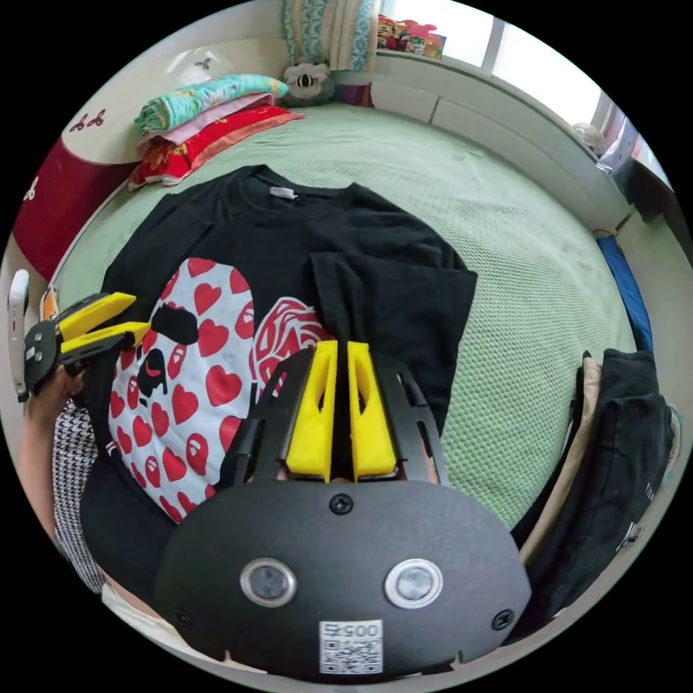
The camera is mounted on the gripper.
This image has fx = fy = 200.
**What is the Euclidean distance between the surface at column 501, row 456 and the surface at column 472, row 193? Give it in cm. Roughly is fine.**
53 centimeters

**Does the surface at column 509, row 279 appear closer to the camera than the surface at column 472, row 193 in this picture? Write 1 for yes and 0 for no.**
1

**I need to know which is nearer the camera, the surface at column 293, row 510 or the surface at column 501, row 456.**
the surface at column 293, row 510

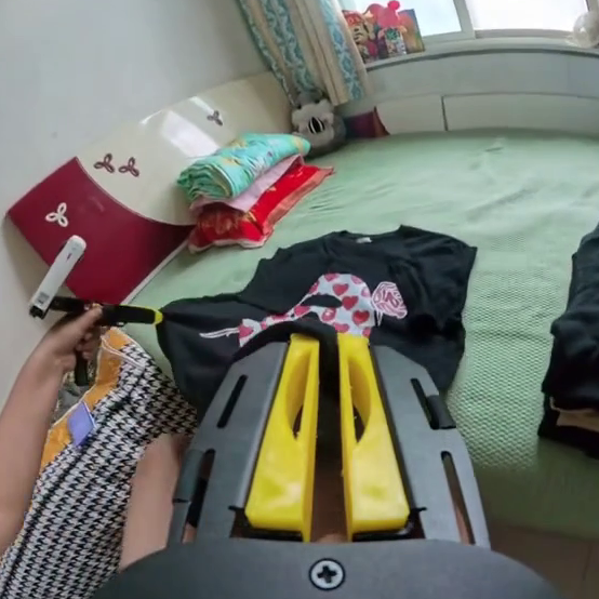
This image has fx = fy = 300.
**What is the Euclidean distance between the surface at column 386, row 97 and the surface at column 388, row 127? Give it in cm. Roughly is fine.**
19 centimeters

**Does the surface at column 386, row 97 appear closer to the camera than the surface at column 158, row 143 in this picture? Write 1 for yes and 0 for no.**
0

**I need to know which is nearer the camera, the surface at column 296, row 590 or the surface at column 95, row 225.**
the surface at column 296, row 590

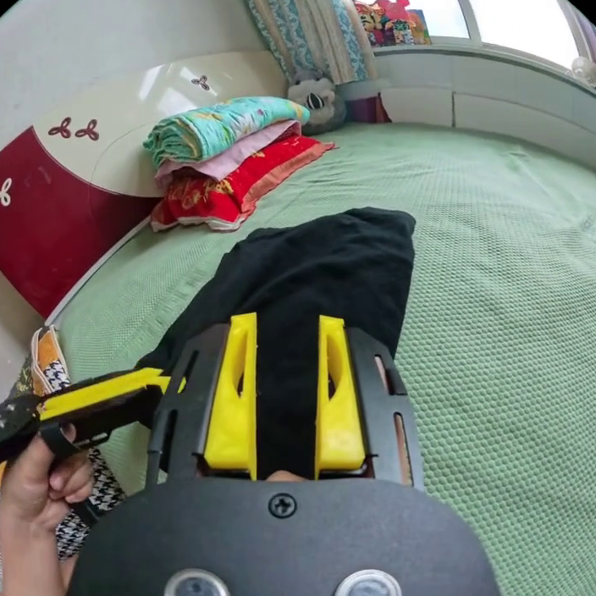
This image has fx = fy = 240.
**What is the Euclidean distance between the surface at column 449, row 204 and the surface at column 466, row 464? Give it in cm. Roughly is fine.**
45 centimeters

**Does the surface at column 399, row 350 appear closer to the camera than the surface at column 151, row 188 in this picture? Write 1 for yes and 0 for no.**
1

**I need to know which is nearer the camera, the surface at column 273, row 213 or the surface at column 315, row 512.**
the surface at column 315, row 512

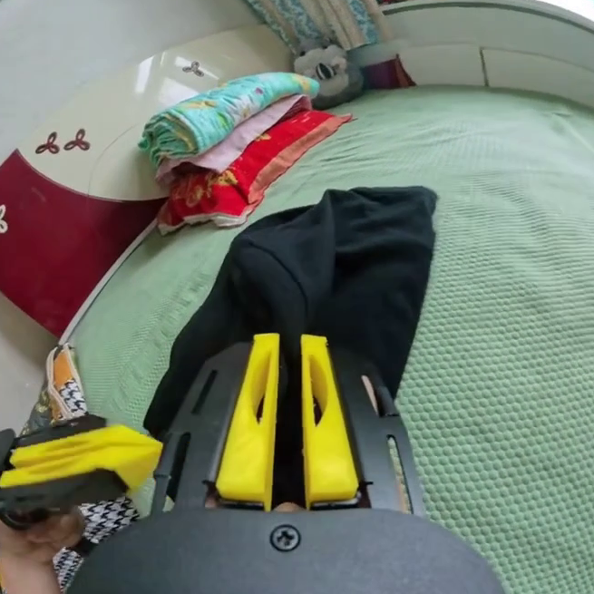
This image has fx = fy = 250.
**What is the Euclidean distance between the surface at column 191, row 172 and the surface at column 442, row 336? Give it in cm. Roughly is fine.**
81 centimeters

**Does the surface at column 96, row 383 appear closer to the camera than the surface at column 212, row 135 in this picture? Write 1 for yes and 0 for no.**
1

**I need to know which is nearer the camera, the surface at column 469, row 429 or the surface at column 121, row 166.**
the surface at column 469, row 429

